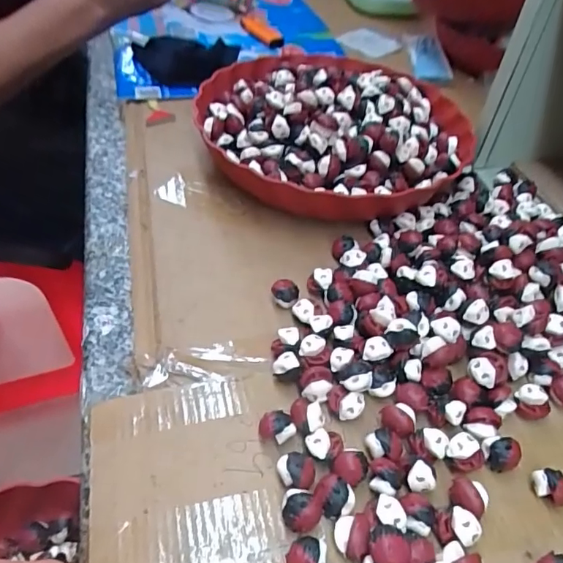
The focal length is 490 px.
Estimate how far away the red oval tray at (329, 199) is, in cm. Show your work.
Endpoints: (194, 123), (477, 143)
Actual span ≈ 25.8 cm
Span in the image = √((477 − 194)² + (143 − 123)²) = 284 px
Depth = focal length × actual span / span in the image = 490 × 25.8 / 284 = 44.5 cm
